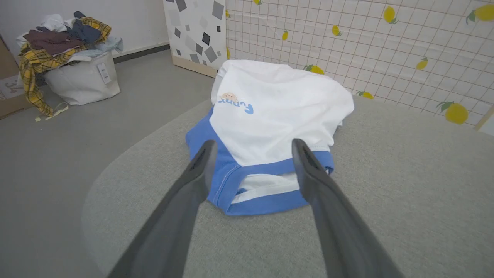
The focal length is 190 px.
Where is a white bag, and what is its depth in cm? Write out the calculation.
Pixel: (82, 81)
Edges: (77, 62), (90, 102)
Apparent size = sqrt((90 - 77)^2 + (102 - 62)^2) = 42 px
Actual size: about 23.2 cm
Depth = focal length * actual size / apparent size = 190 * 23.2 / 42 = 105.0 cm
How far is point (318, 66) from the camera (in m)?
0.938
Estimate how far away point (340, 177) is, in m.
0.245
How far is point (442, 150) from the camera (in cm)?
28.8
